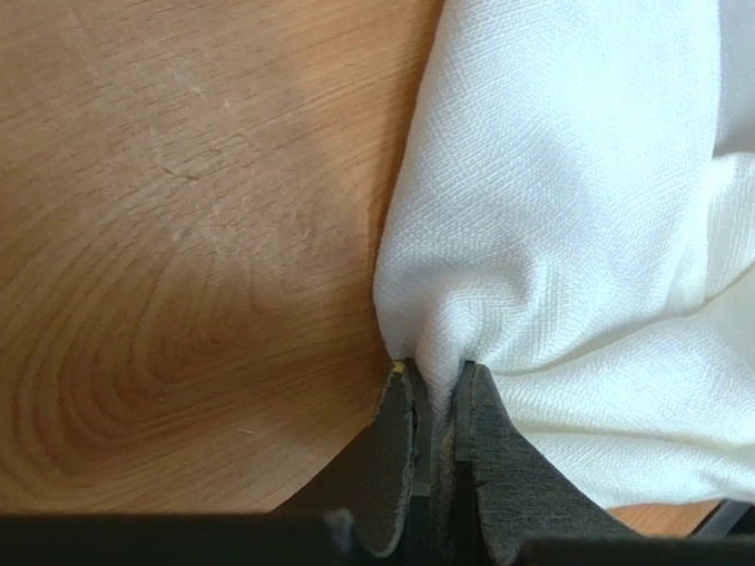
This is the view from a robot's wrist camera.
the textured white cloth at (675, 9) lateral position vs fingertips: 5.1 centimetres to the right.
the textured white cloth at (675, 9) along-axis offset from the gripper tips: 7.4 centimetres.
